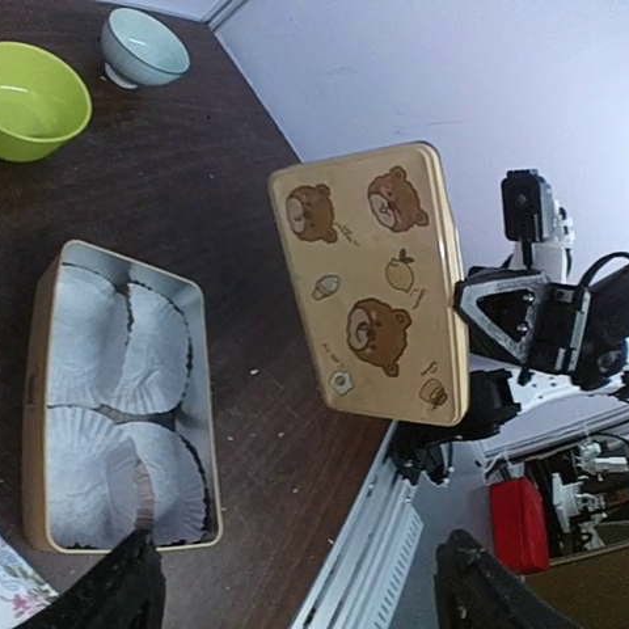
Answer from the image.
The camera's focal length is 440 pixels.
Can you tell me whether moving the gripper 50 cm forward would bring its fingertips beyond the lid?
yes
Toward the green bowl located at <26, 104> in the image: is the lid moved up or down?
up
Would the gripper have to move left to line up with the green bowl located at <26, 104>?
yes
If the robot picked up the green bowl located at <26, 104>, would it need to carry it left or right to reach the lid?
right
